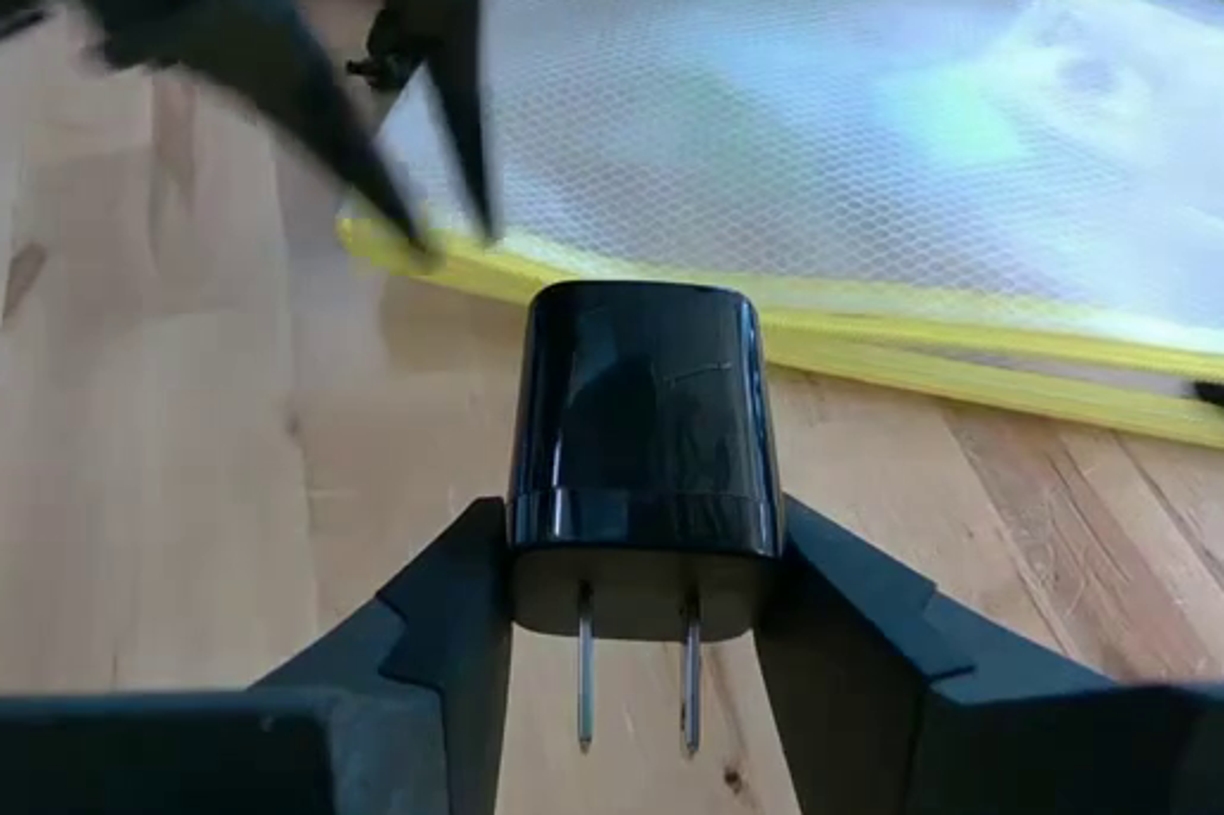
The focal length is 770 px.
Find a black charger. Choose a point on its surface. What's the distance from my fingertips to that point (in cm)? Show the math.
Where the fingertips would meet: pixel (639, 531), depth ≈ 10.9 cm
Black charger: pixel (642, 490), depth ≈ 8.3 cm
Ahead = object depth − fingertip depth = 8.3 − 10.9 = -2.6 cm
Right of the fingertips ≈ -0.2 cm
Down from the fingertips ≈ -0.9 cm
Straight-line distance = √(ahead² + right² + down²) = √((-2.6)² + (-0.2)² + (-0.9)²) = 2.8 cm
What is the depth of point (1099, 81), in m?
0.278
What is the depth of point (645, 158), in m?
0.258
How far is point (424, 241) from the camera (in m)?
0.180
